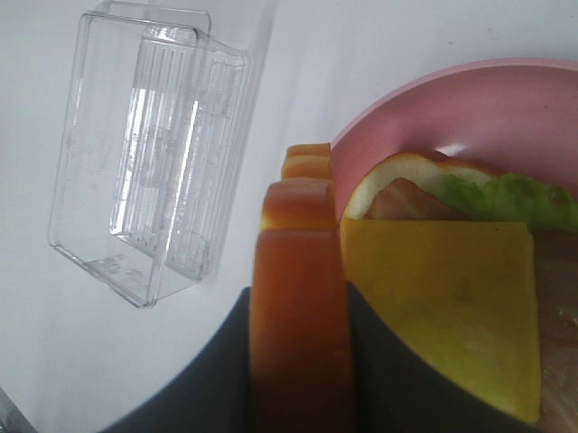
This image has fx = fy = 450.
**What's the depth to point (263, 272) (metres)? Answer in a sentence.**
In camera coordinates, point (263, 272) has a depth of 0.089m.

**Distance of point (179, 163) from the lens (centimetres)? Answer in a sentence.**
From the viewpoint of this photo, point (179, 163) is 34.5cm away.

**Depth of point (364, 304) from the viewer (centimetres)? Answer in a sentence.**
From the viewpoint of this photo, point (364, 304) is 10.4cm away.

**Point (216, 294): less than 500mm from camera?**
yes

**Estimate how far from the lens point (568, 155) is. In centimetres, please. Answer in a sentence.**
The estimated depth of point (568, 155) from the camera is 19.9cm.

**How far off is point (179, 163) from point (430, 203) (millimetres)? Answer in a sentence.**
A straight line from point (430, 203) to point (179, 163) would be 206mm long.

